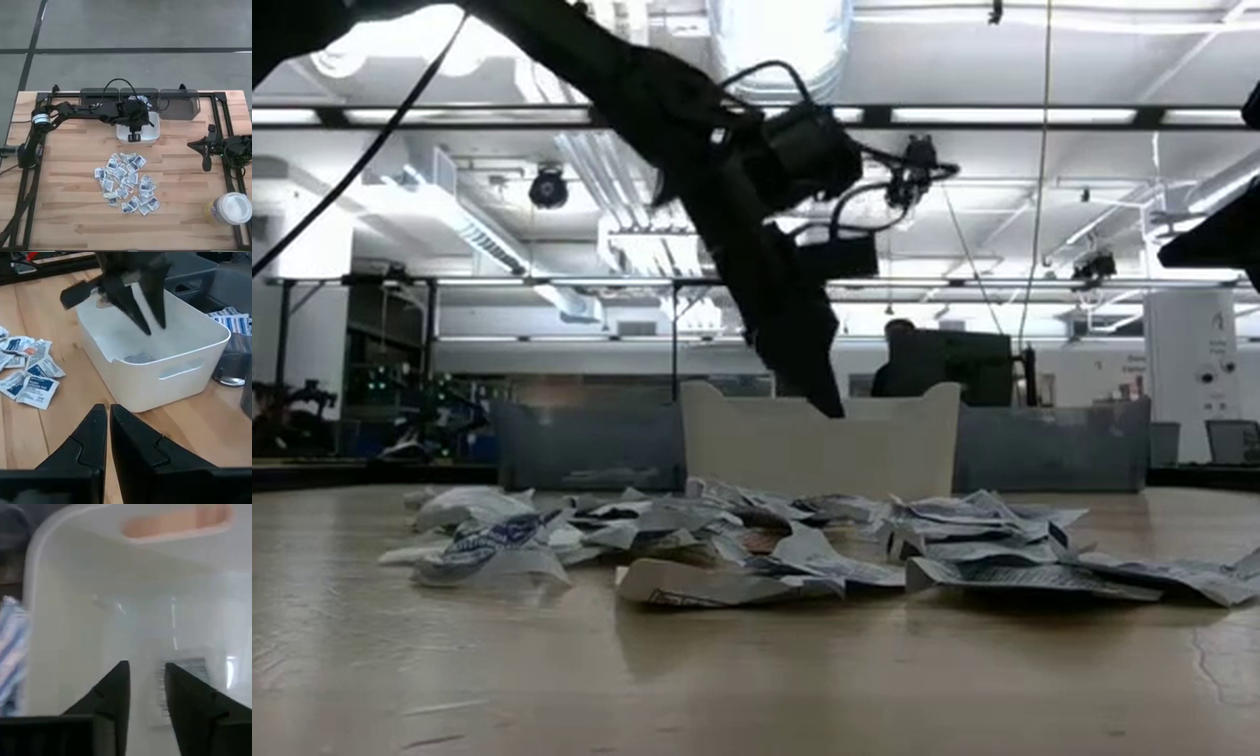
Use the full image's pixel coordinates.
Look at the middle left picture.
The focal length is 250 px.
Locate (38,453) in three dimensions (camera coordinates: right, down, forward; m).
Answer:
(-0.093, 0.081, 0.259)

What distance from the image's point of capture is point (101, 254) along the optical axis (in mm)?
286

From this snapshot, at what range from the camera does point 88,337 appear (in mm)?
346

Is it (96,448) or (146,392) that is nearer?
(96,448)

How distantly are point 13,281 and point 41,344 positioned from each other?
35.9cm

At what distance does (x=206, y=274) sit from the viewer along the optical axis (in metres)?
0.452

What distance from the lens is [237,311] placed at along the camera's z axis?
44.1cm

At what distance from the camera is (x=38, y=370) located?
13.84 inches

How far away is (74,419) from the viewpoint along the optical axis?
29.8 centimetres

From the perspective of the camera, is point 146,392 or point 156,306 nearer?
point 146,392

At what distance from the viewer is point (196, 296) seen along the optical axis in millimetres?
480

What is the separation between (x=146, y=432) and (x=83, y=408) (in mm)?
239

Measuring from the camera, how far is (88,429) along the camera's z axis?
0.080 metres

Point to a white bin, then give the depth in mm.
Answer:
[167, 384], 287 mm

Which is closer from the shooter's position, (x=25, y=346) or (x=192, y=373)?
(x=192, y=373)

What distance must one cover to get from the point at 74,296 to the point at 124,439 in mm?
232

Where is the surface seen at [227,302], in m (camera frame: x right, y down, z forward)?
(0.174, -0.133, 0.466)

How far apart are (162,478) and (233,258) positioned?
3.853m
